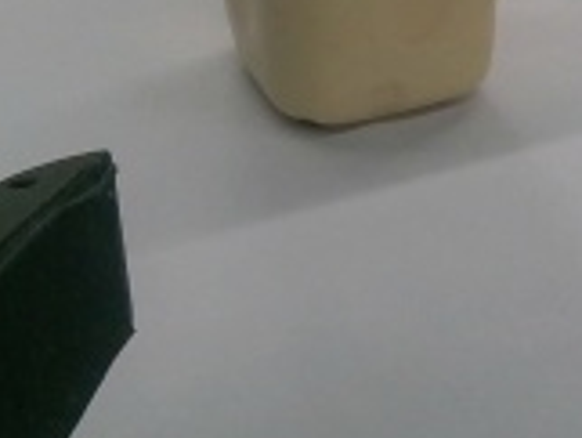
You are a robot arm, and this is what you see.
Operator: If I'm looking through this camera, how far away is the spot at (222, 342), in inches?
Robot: 8.0 inches
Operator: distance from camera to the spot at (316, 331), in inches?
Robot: 8.0 inches
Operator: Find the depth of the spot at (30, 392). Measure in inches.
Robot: 3.1 inches
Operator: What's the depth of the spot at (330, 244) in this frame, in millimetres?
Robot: 227 millimetres
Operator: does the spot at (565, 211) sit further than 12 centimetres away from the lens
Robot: yes
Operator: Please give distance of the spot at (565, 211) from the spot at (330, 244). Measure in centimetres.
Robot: 7.3 centimetres
